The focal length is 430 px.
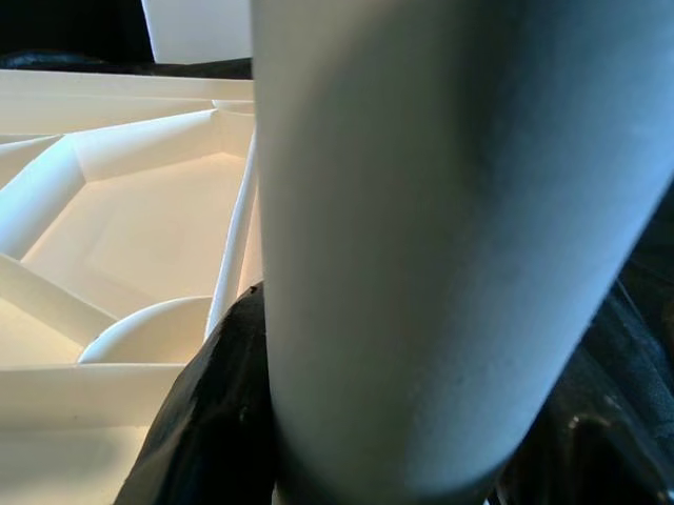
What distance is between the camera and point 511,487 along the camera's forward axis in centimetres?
6.1

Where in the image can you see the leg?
[442, 241]

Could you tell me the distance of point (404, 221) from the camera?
5.0 centimetres

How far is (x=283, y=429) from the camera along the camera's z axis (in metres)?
0.06

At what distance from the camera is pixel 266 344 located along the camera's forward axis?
62mm

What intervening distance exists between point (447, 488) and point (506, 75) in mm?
52

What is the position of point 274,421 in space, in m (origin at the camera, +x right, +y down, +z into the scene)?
(-0.009, 0.025, 0.062)

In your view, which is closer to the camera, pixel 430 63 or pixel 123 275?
pixel 430 63

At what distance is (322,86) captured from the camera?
48mm

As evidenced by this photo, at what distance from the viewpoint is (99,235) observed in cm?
22.8

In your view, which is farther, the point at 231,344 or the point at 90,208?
the point at 90,208

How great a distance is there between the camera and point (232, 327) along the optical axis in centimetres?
6.9

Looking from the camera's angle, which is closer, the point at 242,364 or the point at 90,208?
the point at 242,364

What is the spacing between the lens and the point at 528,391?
5.5cm

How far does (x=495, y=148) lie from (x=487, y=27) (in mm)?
12

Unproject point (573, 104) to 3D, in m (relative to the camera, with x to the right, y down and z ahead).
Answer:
(0.024, -0.015, 0.043)
